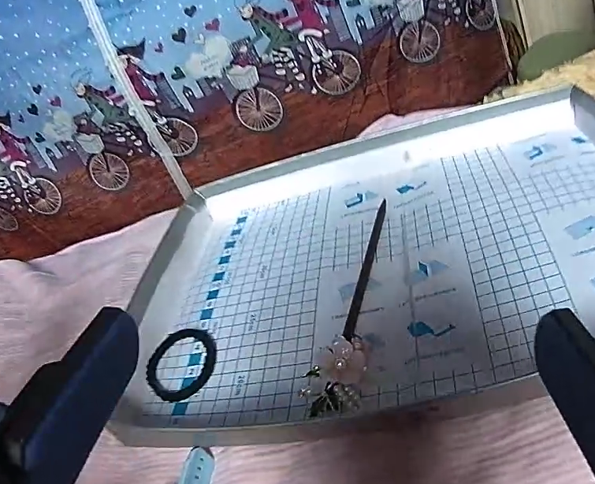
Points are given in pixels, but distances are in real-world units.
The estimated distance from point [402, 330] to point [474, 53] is 88.4 centimeters.
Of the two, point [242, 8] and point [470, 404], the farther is point [242, 8].
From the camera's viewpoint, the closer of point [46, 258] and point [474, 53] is point [46, 258].
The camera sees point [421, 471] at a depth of 19.8 centimeters.
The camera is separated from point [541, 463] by 17.4 centimeters.
